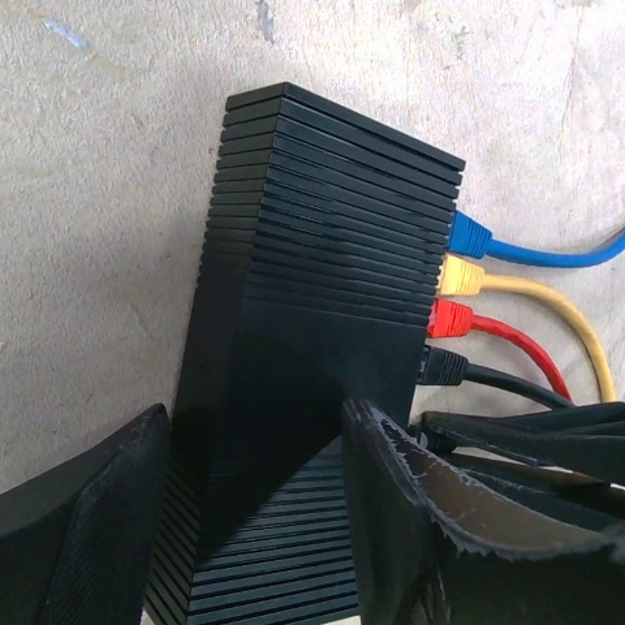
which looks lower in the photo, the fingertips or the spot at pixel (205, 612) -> In the photo, the spot at pixel (205, 612) appears lower than the fingertips.
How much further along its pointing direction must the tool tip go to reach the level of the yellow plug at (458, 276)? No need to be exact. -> 5 centimeters along the approach axis.
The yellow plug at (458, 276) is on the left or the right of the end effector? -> That's right.
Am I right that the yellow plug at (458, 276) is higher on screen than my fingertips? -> Yes.
